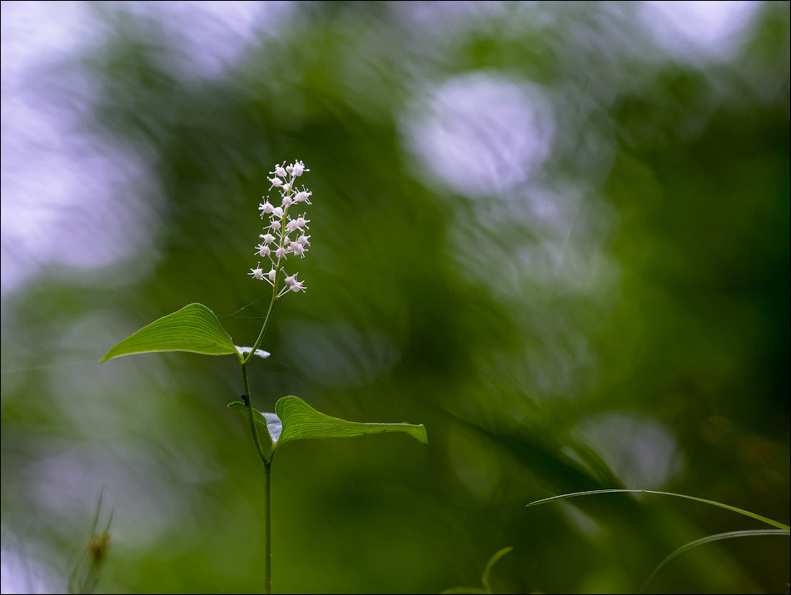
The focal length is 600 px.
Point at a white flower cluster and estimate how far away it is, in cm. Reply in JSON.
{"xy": [284, 228], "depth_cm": 15.7}
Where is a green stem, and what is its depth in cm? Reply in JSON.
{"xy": [251, 417], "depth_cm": 14.8}
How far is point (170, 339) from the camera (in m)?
0.137
